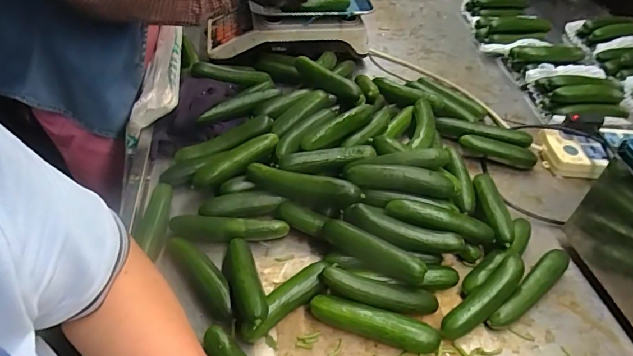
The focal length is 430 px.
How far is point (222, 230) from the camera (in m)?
0.537
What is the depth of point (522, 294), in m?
0.498
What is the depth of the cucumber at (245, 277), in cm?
47.8
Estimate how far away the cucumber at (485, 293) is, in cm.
47.8
